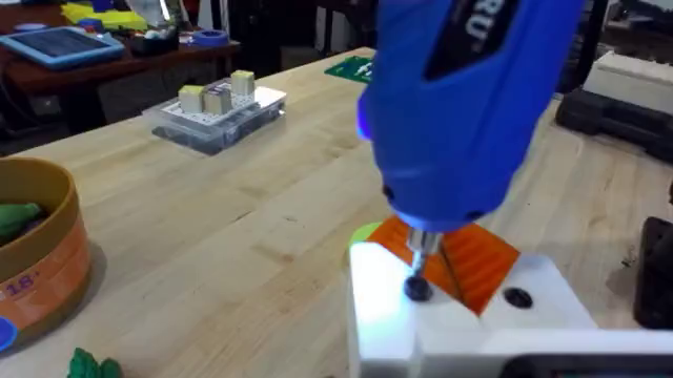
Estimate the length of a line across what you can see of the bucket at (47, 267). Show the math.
True span ≈ 13.6 cm
Edges: (45, 161), (45, 333)
Apparent span = 333 - 161 = 172 px
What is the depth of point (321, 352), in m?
0.306
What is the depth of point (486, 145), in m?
0.086
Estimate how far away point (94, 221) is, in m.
0.401
